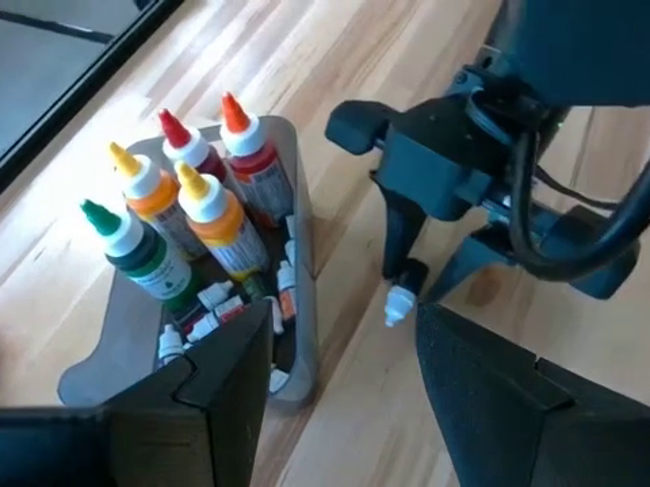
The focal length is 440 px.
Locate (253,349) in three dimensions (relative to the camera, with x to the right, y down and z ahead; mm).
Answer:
(-14, 20, 83)

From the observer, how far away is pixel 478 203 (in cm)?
19.2

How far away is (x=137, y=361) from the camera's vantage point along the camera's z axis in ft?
1.00

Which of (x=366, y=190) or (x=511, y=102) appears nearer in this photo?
(x=511, y=102)

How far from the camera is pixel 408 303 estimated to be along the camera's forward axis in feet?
0.96

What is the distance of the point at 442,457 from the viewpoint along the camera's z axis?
255 mm

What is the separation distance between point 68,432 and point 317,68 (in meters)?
0.46

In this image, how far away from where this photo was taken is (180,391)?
2.39 inches

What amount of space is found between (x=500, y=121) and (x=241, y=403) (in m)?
0.18

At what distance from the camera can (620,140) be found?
338mm

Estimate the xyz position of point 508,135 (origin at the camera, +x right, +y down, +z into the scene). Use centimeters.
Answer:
(8.2, -4.8, 20.0)

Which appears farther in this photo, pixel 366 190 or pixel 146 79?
pixel 146 79

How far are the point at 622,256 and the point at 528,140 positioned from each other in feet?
0.22

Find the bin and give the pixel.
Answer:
[295,257]

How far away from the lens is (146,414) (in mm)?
41

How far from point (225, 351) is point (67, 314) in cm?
34.7

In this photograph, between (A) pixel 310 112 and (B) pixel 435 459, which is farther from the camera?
(A) pixel 310 112

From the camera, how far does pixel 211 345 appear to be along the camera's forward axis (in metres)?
0.08
